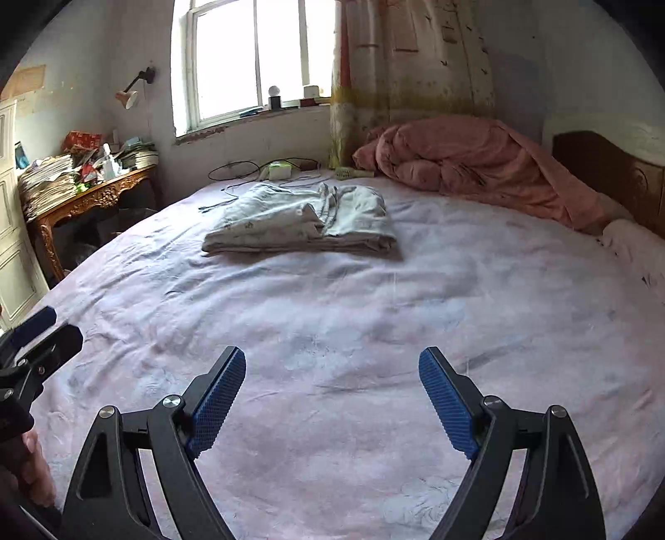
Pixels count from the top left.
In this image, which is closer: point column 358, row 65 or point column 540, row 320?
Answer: point column 540, row 320
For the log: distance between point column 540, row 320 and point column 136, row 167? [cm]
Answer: 171.6 centimetres
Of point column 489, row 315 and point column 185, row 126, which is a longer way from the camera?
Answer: point column 185, row 126
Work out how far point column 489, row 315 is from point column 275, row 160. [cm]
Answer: 110.3 centimetres
